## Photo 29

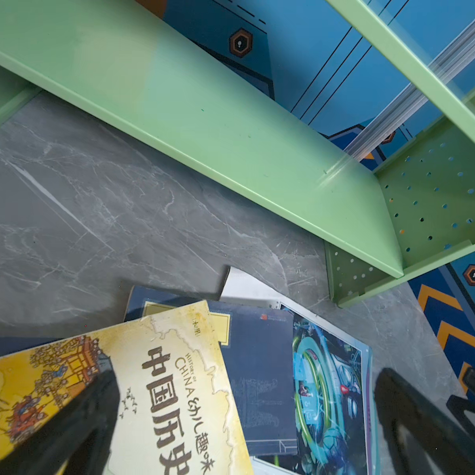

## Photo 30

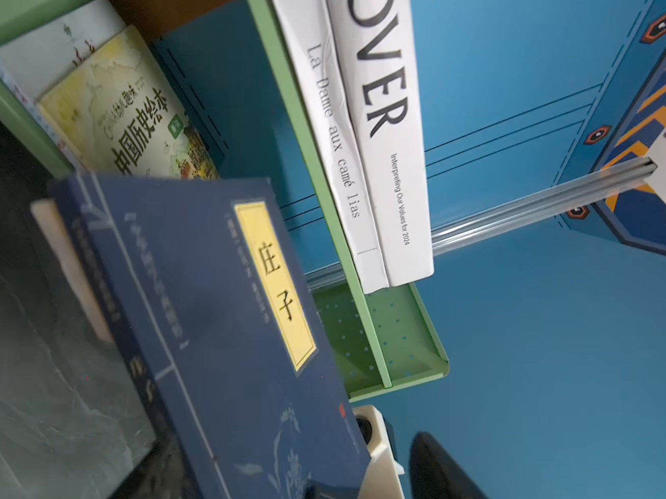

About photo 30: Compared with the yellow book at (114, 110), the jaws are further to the right in the image.
